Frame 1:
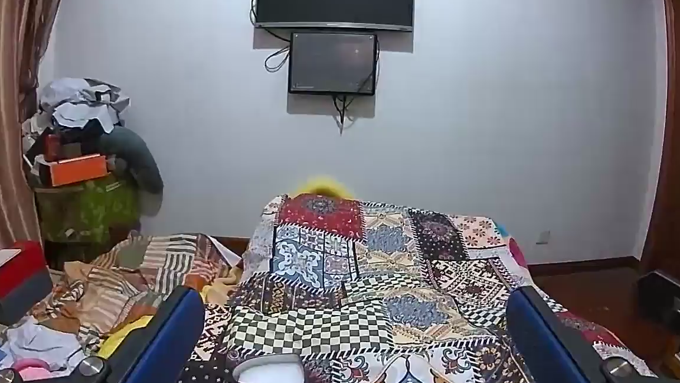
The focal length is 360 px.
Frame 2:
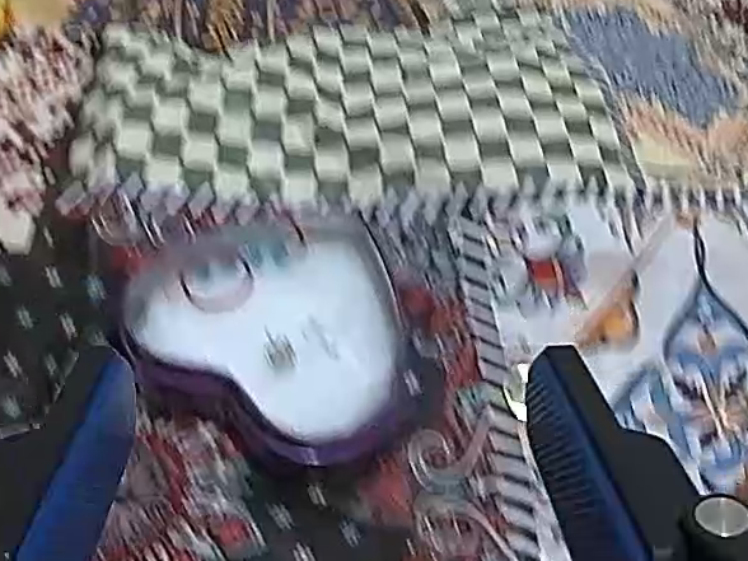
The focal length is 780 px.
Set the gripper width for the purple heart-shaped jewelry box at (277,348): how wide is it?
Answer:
Maybe 0.09 m.
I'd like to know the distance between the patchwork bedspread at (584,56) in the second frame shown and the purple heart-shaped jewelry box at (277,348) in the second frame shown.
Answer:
It's about 0.25 m.
